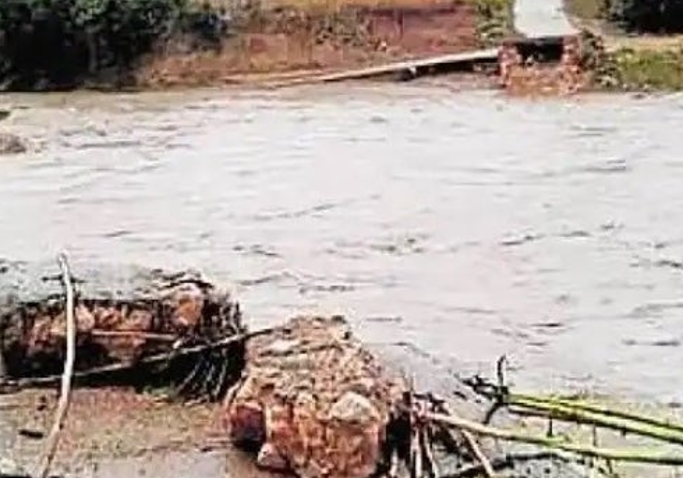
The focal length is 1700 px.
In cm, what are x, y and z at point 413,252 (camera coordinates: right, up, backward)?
(62, -12, -1497)

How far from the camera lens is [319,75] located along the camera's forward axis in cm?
3319

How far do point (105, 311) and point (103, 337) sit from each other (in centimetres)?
12

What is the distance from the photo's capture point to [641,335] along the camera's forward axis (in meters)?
11.5

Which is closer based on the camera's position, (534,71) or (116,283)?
(116,283)

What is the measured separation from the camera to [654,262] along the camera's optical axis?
1438cm

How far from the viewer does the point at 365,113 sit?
27.4 m

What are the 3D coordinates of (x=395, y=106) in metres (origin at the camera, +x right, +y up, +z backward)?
(0.87, 2.17, -28.27)

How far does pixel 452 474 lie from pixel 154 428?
1.48m

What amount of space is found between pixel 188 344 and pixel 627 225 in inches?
371

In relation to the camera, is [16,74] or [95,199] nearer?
[95,199]

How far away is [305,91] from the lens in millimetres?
31322

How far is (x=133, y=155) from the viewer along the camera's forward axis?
75.3 ft

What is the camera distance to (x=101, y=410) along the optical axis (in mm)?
7354

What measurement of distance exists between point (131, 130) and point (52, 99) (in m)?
6.59

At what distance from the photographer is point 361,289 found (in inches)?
516

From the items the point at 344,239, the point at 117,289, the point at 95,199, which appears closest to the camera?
the point at 117,289

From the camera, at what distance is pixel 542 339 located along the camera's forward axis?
11297 millimetres

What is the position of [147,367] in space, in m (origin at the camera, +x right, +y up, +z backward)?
(-0.88, -0.58, -7.72)

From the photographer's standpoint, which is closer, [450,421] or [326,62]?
[450,421]

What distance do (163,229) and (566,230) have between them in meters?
3.81

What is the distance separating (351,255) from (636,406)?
5.70 m

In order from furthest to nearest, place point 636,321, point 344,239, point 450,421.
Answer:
point 344,239 → point 636,321 → point 450,421
